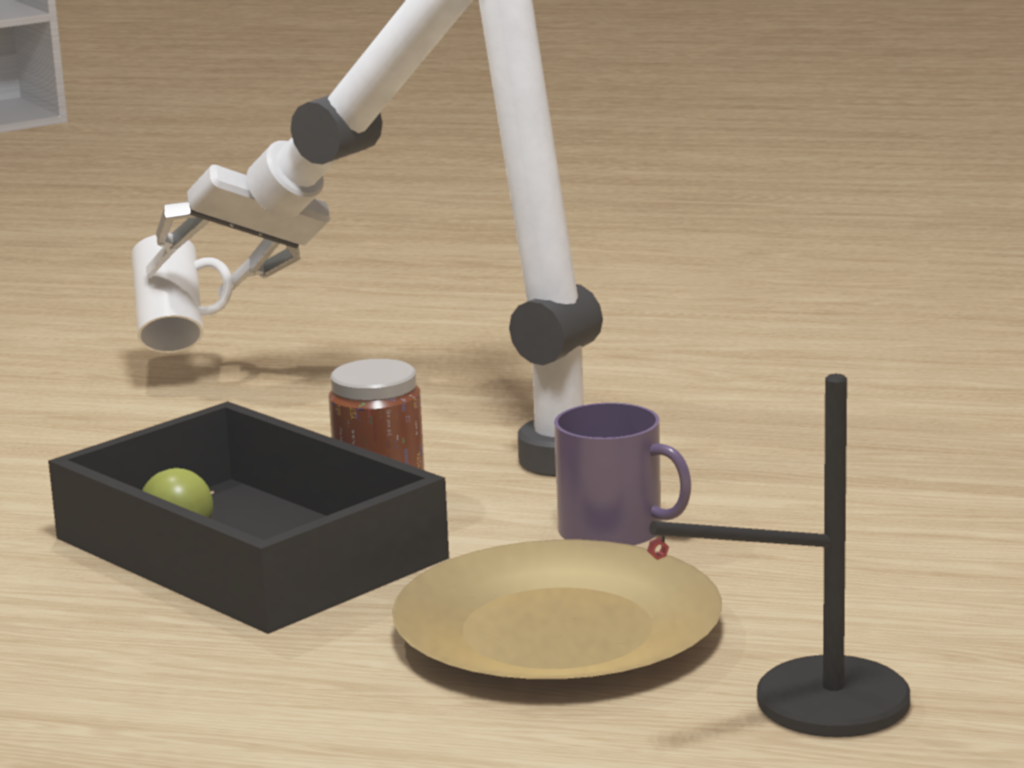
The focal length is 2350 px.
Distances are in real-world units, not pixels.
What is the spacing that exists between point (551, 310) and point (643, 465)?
19.9 cm

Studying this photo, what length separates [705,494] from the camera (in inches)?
84.04

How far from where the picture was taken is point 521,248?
2.15 m

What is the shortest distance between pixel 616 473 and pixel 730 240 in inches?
38.13

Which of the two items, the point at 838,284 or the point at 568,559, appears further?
the point at 838,284

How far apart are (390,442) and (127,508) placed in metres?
0.24

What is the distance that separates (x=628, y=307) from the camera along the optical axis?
2.67 metres

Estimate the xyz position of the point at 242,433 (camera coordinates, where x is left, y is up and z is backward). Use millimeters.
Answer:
(250, -46, -2174)

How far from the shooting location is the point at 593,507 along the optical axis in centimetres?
201.6

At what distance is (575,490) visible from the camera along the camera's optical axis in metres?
2.02

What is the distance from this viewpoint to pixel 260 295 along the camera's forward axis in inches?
109.18

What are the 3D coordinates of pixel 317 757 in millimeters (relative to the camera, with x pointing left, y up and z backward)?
(140, -269, -1690)

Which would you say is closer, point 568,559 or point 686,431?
point 568,559

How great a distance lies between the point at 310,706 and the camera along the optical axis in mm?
1766

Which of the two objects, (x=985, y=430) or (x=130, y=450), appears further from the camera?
(x=985, y=430)

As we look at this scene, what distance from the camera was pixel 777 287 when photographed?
2.73 metres

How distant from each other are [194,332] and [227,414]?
286 millimetres

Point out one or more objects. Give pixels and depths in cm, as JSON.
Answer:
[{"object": "mug", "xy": [173, 297], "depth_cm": 241.0}]
